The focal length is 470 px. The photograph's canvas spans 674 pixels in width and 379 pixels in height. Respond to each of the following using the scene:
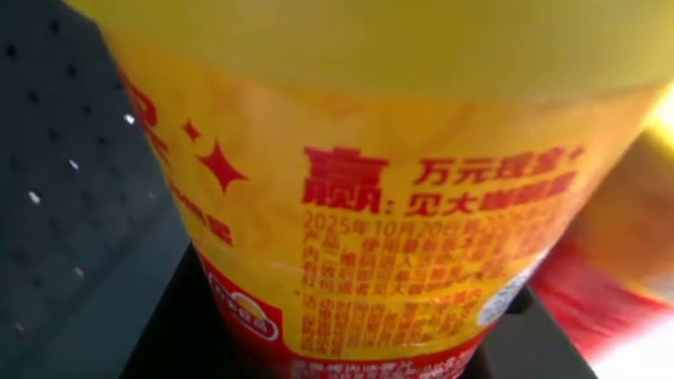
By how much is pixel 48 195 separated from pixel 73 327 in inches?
3.62

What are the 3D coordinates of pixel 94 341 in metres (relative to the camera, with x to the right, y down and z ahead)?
(-0.146, 0.092, 0.267)

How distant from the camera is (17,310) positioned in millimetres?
233

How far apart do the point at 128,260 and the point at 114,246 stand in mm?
18

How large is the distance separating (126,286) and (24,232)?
86 millimetres

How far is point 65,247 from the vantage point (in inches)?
10.00

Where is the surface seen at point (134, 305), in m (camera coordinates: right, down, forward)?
(-0.130, 0.074, 0.286)

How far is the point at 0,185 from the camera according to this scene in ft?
0.66

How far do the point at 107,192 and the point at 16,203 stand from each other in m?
0.06

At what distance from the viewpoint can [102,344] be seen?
26.7cm

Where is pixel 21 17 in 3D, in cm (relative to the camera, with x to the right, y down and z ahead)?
(-13.2, -7.2, 18.4)

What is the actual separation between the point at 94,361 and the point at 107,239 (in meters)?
0.07

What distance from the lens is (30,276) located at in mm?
235

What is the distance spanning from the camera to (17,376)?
0.25 m

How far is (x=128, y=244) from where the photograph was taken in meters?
0.31

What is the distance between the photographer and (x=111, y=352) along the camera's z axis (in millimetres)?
264

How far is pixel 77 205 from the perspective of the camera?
253 millimetres
